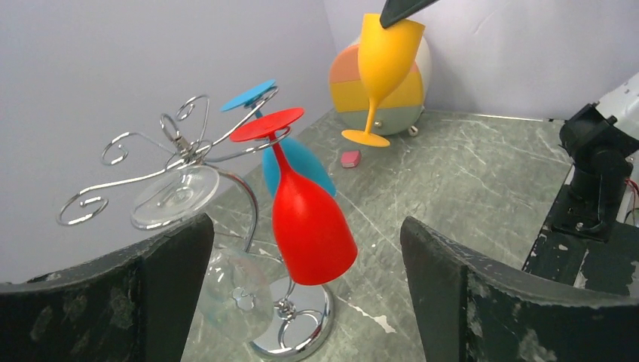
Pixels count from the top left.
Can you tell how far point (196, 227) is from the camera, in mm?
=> Roughly 130 mm
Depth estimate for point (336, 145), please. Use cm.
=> Roughly 91.6 cm
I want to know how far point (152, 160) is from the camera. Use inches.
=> Roughly 29.7 in
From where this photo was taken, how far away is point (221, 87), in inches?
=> Roughly 32.7 in
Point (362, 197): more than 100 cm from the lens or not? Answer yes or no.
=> No
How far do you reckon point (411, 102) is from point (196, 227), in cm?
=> Roughly 71.7 cm
